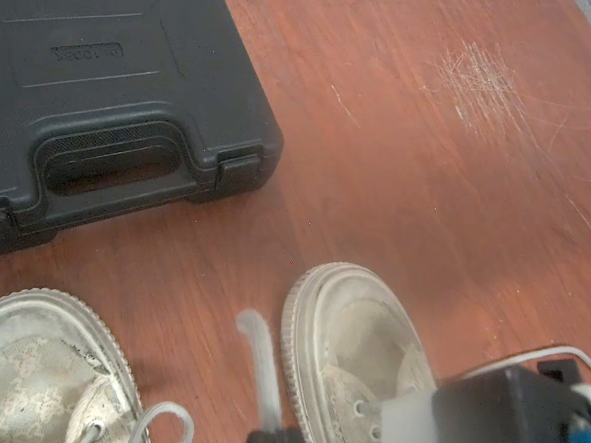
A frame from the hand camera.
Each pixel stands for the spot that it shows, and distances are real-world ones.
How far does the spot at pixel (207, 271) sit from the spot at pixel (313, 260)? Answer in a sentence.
The distance from the spot at pixel (313, 260) to the spot at pixel (207, 271) is 86 millimetres.

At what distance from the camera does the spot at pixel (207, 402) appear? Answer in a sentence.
The spot at pixel (207, 402) sits 268 millimetres from the camera.

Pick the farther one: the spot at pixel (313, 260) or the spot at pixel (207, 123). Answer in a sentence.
Of the two, the spot at pixel (313, 260) and the spot at pixel (207, 123), the farther is the spot at pixel (313, 260).

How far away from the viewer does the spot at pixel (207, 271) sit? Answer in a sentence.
The distance from the camera to the spot at pixel (207, 271) comes out to 302 millimetres.

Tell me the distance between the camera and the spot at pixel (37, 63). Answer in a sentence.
Along the camera's viewing axis, the spot at pixel (37, 63) is 251 millimetres out.

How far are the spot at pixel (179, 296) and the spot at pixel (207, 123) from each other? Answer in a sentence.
The distance of the spot at pixel (179, 296) from the spot at pixel (207, 123) is about 115 millimetres.

